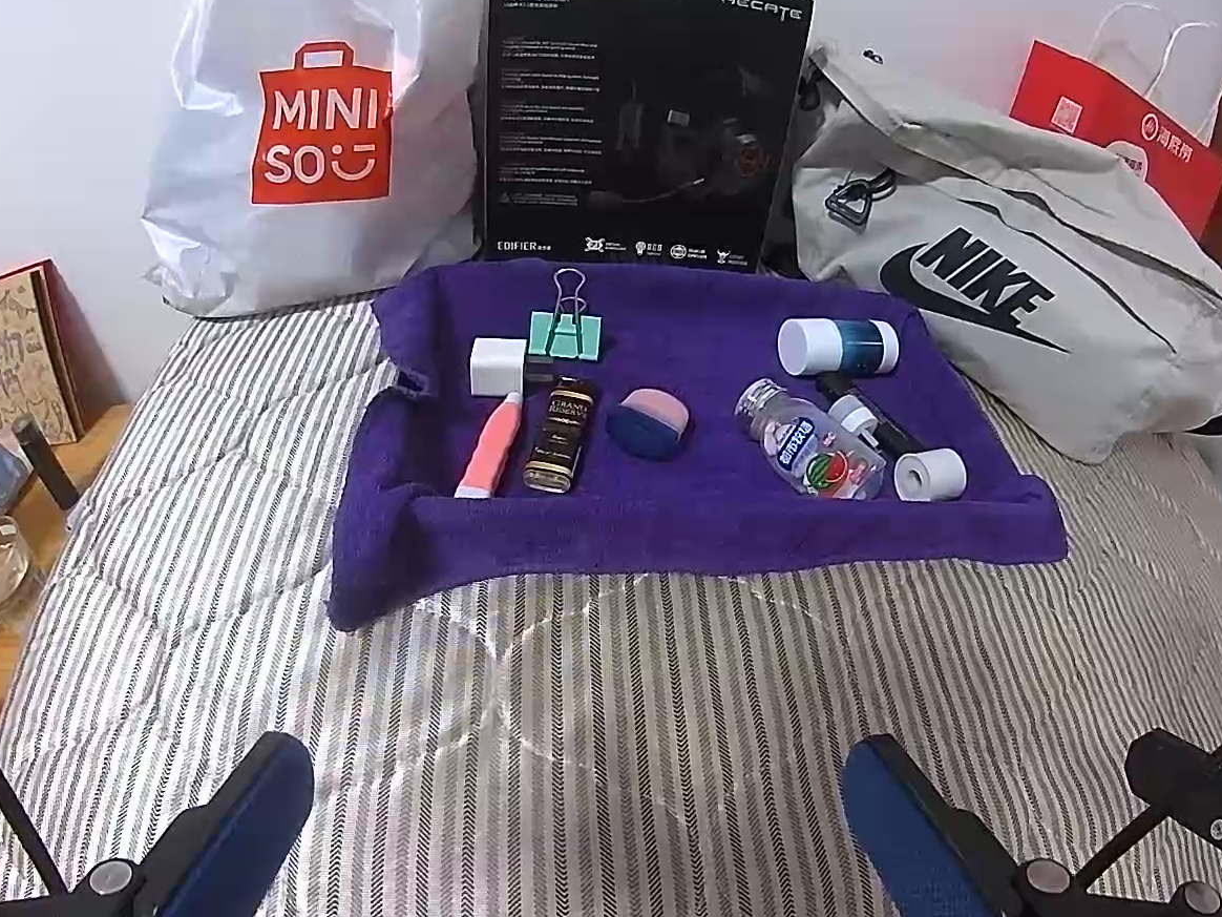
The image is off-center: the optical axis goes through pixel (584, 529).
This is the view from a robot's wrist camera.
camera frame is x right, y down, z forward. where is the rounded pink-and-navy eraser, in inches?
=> (1.4, -2.6, 12.4)
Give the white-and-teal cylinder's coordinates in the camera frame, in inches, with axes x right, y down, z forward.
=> (6.3, -5.0, 14.1)
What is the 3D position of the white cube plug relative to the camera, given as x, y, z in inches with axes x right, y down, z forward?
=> (-1.7, -3.9, 13.0)
